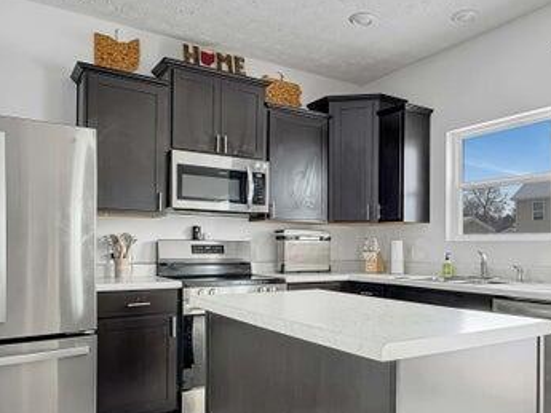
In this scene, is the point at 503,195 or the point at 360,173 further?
the point at 360,173

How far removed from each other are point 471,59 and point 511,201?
1.20 metres

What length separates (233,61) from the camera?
429cm

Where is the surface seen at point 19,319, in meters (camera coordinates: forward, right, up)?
(2.64, -1.28, -0.59)

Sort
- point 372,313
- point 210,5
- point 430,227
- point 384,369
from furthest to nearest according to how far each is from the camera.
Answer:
point 430,227 → point 210,5 → point 372,313 → point 384,369

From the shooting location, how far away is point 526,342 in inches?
55.6

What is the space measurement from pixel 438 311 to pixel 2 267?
2.12 metres

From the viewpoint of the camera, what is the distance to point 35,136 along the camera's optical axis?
8.95ft

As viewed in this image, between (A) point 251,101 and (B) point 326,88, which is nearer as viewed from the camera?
(A) point 251,101

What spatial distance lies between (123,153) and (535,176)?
2.93m

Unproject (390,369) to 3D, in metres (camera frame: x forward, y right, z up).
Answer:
(1.17, 0.28, -0.40)

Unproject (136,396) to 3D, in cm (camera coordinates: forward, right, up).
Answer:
(321, -88, -123)

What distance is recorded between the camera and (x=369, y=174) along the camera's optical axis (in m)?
4.35

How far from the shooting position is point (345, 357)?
133 cm

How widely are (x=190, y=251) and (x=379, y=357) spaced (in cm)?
311

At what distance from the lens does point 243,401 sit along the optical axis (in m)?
1.91

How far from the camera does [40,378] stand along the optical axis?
8.77ft

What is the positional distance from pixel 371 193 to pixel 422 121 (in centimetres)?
77

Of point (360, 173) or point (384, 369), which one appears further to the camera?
point (360, 173)

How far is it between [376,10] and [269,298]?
2.44 meters

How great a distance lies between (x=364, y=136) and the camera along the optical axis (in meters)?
4.42

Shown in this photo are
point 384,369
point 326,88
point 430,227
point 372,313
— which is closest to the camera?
point 384,369

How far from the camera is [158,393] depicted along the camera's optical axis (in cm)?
329
